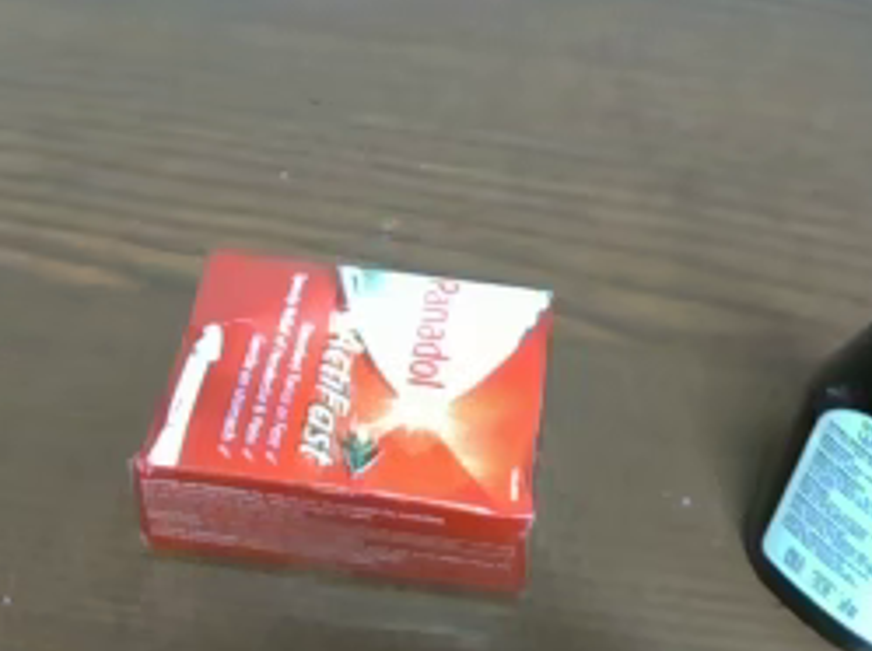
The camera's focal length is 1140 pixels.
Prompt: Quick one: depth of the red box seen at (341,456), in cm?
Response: 24.2 centimeters

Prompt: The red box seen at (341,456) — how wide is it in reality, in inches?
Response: 3.2 inches

